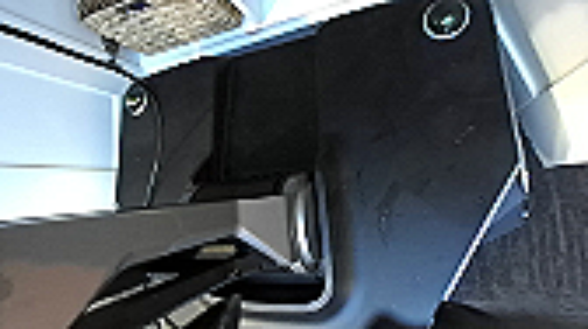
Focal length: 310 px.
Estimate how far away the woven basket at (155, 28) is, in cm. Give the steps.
Physical size: about 30.3 cm
Edges: (92, 28), (229, 28)
Apparent size = 229 - 92 = 137 px
Depth = focal length * physical size / apparent size = 310 * 30.3 / 137 = 68.6 cm
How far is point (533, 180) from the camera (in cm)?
56.7
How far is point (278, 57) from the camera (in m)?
0.54
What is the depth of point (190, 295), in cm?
22.7
